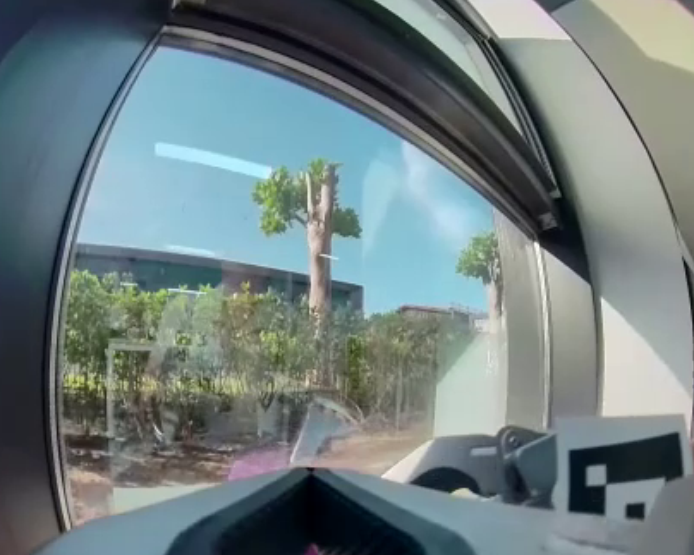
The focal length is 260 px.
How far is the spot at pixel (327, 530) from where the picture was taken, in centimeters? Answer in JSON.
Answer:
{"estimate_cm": 6.9}
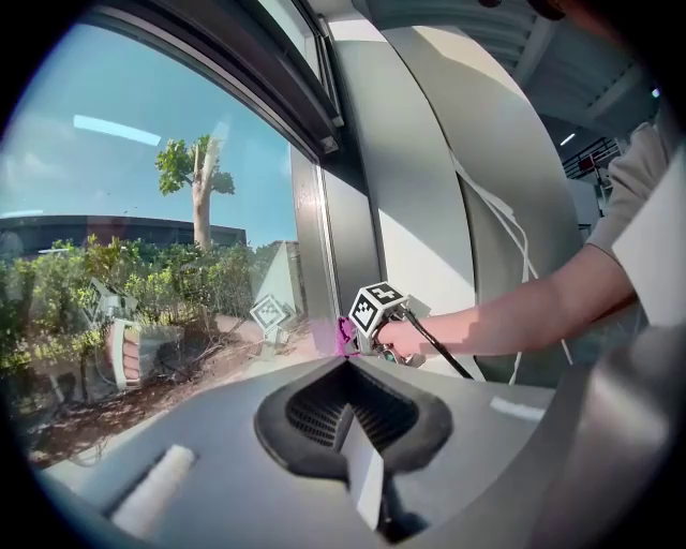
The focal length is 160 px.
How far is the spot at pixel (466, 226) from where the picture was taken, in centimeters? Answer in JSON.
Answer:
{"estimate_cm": 35.1}
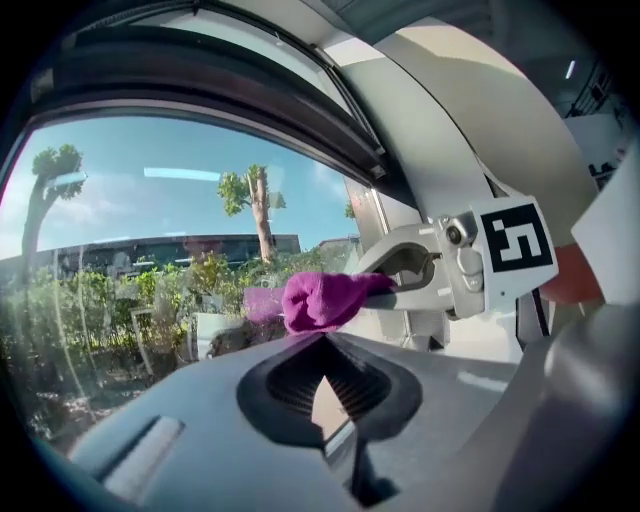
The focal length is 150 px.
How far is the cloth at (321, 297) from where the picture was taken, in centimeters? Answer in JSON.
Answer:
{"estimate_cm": 11.7}
